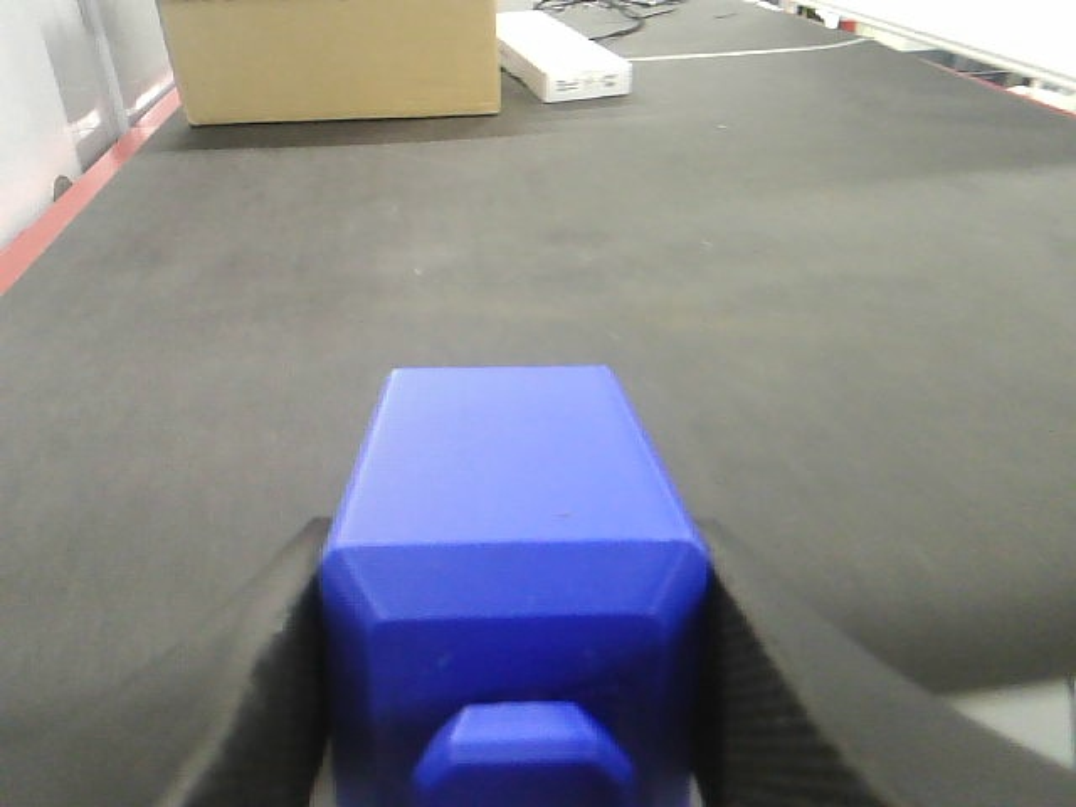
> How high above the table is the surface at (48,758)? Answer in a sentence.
Relative to the table, the height of the surface at (48,758) is 0.253 m.
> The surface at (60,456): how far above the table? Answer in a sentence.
Relative to the table, the height of the surface at (60,456) is 0.000 m.
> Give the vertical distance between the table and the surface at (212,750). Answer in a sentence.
Relative to the table, the height of the surface at (212,750) is 0.256 m.
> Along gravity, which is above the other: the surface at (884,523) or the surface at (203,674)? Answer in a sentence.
Of the surface at (884,523) and the surface at (203,674), the surface at (203,674) is higher.
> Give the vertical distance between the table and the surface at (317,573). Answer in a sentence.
Measured up from the table, the surface at (317,573) is at 0.244 m.
